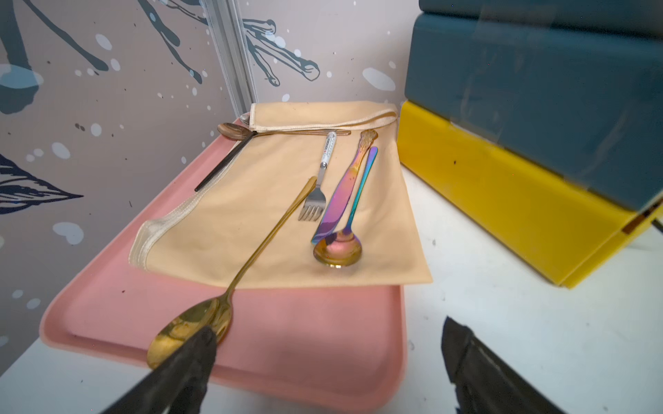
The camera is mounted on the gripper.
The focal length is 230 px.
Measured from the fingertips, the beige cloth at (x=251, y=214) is 17 centimeters away.
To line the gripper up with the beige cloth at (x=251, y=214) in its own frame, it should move 8 centimeters to the left and 3 centimeters down.
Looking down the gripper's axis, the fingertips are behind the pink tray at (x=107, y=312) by 6 centimeters.
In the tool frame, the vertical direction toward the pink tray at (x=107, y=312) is down.
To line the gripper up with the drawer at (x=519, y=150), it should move 13 centimeters to the right and 5 centimeters up.
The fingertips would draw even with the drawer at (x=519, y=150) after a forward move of 10 centimeters.
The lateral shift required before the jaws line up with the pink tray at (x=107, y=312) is 17 centimeters to the left.
